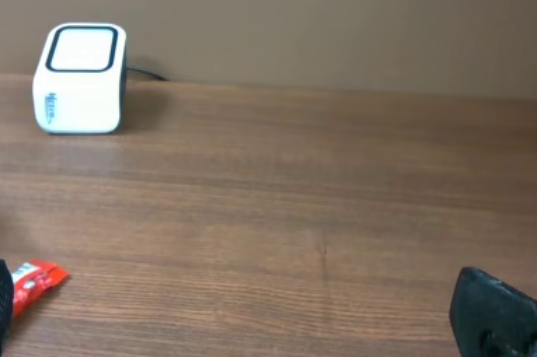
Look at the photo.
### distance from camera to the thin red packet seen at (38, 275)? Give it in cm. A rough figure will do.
31

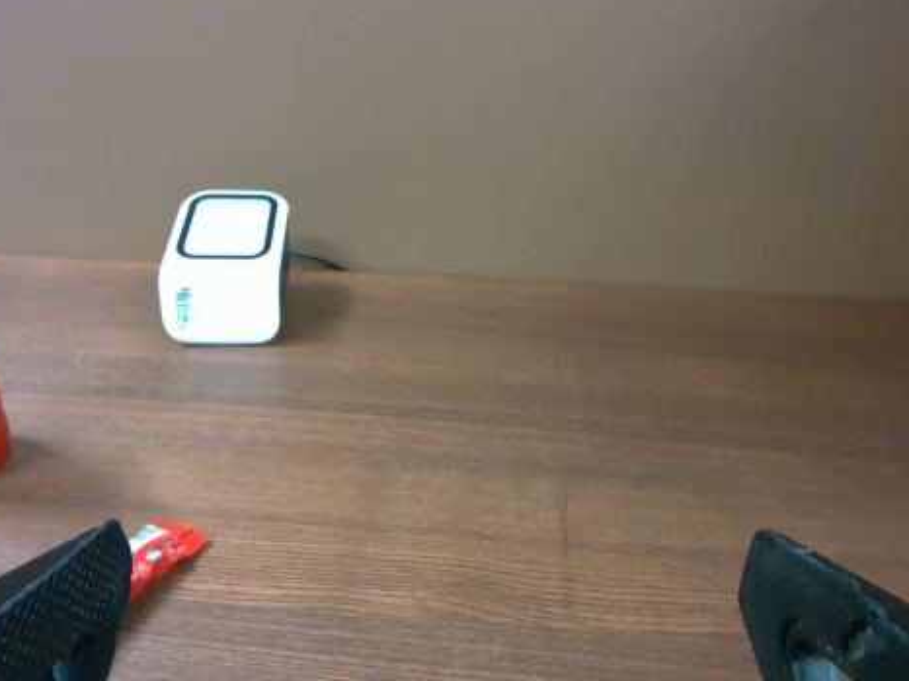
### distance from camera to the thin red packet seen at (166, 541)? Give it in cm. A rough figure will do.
31

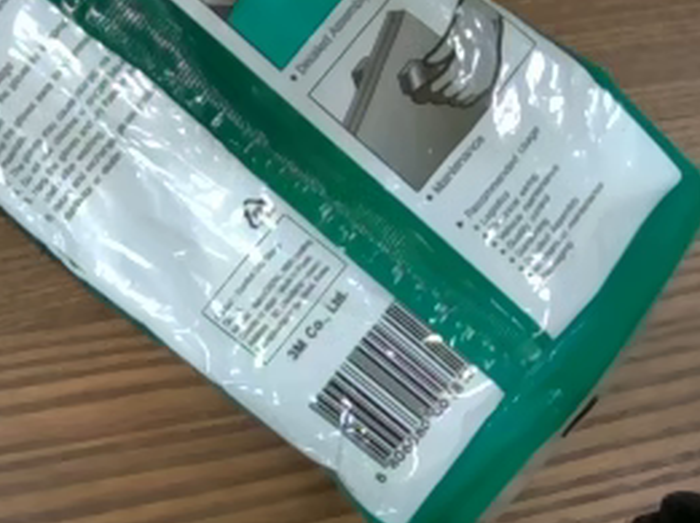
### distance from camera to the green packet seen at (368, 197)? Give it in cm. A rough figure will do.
22

